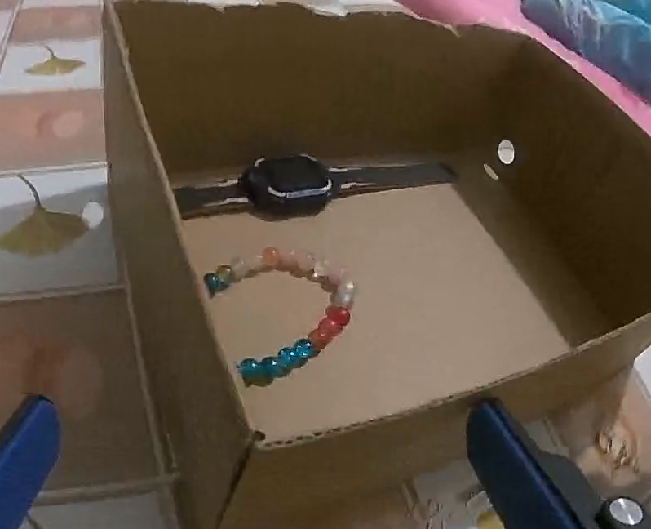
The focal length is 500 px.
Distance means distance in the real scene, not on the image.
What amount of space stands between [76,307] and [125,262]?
36 mm

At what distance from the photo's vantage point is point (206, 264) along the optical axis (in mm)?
252

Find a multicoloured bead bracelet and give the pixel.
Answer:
(297, 312)

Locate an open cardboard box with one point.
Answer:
[174,238]

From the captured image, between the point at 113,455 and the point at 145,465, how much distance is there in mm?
14

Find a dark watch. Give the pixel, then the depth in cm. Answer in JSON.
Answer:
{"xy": [289, 183], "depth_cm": 28.8}

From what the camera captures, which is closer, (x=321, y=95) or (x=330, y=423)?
(x=330, y=423)

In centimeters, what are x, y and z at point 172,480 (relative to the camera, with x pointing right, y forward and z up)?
(-5.9, 18.0, -8.6)

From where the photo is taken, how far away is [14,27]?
15.25 inches

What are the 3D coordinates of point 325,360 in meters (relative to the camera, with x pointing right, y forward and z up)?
(0.000, 0.234, -0.045)

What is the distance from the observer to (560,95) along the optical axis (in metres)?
0.317

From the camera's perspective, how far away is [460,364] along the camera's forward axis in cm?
25.3

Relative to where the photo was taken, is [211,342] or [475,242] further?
[475,242]

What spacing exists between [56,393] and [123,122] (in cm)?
11.7

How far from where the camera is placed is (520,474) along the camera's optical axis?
89 mm

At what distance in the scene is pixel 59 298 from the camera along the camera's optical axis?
217 millimetres

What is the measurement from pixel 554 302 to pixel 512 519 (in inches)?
9.54

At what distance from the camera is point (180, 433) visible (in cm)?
15.9

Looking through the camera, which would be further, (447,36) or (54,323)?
(447,36)

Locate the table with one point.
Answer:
[28, 385]

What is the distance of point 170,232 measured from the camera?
116mm
